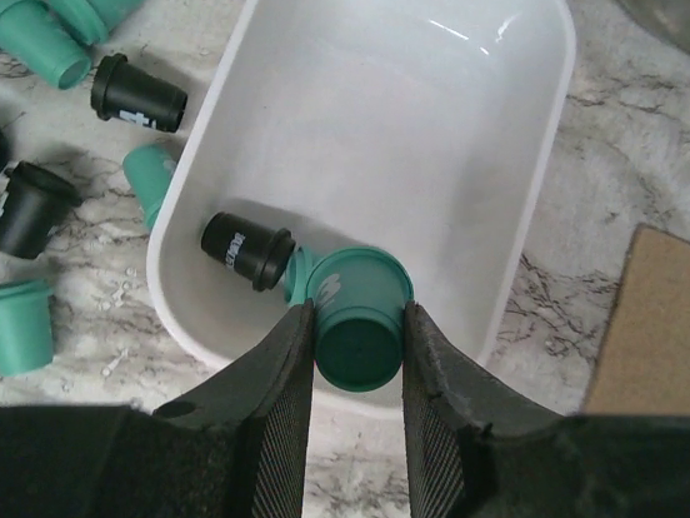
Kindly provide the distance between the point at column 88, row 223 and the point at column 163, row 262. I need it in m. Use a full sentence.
The segment joining the point at column 88, row 223 and the point at column 163, row 262 has a length of 0.089 m.
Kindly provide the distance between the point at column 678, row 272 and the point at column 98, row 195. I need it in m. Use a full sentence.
The segment joining the point at column 678, row 272 and the point at column 98, row 195 has a length of 0.357 m.
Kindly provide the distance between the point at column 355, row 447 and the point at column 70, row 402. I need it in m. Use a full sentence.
The segment joining the point at column 355, row 447 and the point at column 70, row 402 has a length of 0.156 m.
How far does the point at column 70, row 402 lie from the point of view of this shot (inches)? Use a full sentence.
The point at column 70, row 402 has a depth from the camera of 10.5 in.
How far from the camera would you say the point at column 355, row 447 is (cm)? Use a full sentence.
From the viewpoint of this photo, the point at column 355, row 447 is 28.1 cm away.
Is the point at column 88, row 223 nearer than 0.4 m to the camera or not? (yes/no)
yes
